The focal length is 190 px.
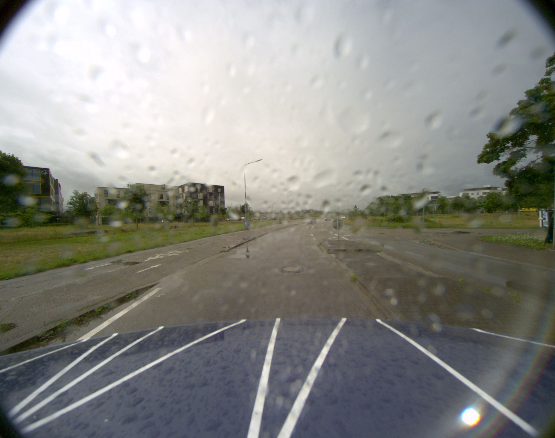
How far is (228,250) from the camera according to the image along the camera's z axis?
988cm

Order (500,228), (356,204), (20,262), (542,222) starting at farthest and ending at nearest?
1. (356,204)
2. (500,228)
3. (542,222)
4. (20,262)

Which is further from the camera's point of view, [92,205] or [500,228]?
[92,205]

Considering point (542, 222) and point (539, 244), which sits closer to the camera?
point (539, 244)

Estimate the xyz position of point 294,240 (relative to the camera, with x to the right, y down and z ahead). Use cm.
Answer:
(117, 136, 1405)

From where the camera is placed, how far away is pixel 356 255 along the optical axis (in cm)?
816

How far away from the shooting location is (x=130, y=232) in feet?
79.9

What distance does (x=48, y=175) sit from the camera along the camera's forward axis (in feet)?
168

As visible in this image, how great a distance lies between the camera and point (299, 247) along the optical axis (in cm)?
1062

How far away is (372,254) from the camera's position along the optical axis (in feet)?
26.6

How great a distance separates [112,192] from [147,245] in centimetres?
7590

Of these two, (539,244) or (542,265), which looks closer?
(542,265)

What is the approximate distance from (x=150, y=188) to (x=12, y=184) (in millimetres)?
72282

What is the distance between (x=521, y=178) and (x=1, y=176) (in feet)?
115

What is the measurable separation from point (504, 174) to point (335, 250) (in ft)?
42.5

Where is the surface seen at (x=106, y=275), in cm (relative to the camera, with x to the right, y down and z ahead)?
(-503, 158, 571)

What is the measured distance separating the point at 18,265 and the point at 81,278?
13.9 feet

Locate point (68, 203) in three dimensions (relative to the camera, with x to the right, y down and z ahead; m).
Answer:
(-32.84, -2.83, 30.40)

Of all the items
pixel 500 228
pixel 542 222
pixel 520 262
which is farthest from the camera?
pixel 500 228

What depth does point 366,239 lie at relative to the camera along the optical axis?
13.9 meters

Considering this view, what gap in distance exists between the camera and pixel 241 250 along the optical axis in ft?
33.3

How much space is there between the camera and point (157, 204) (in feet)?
256

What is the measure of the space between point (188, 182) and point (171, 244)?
75.5m
